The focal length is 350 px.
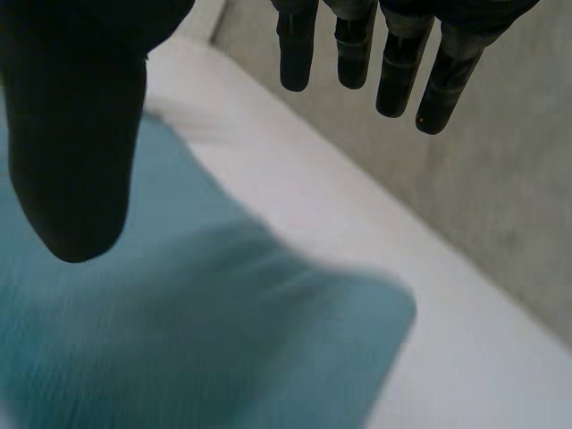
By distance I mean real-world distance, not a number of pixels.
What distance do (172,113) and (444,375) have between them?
0.440 m

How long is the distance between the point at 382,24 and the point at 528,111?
0.285 m

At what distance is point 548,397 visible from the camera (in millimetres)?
408

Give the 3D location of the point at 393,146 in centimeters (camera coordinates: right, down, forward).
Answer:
(20.4, -12.1, 64.9)

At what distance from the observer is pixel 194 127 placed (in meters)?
0.466

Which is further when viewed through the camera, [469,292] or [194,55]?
[194,55]

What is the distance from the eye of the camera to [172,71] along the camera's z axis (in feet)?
1.905

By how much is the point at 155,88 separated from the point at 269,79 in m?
0.356

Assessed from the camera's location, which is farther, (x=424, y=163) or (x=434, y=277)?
(x=424, y=163)

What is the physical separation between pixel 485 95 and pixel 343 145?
257 millimetres

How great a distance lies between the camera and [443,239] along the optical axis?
2.025 ft

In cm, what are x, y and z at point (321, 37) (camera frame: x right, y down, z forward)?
(7.7, -34.9, 70.5)

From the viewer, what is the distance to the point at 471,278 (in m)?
0.564

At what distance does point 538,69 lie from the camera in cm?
51.0

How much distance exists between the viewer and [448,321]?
428mm

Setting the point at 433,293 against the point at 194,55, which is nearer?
the point at 433,293

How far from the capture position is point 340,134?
2.327 ft

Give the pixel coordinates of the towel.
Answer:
(223, 340)
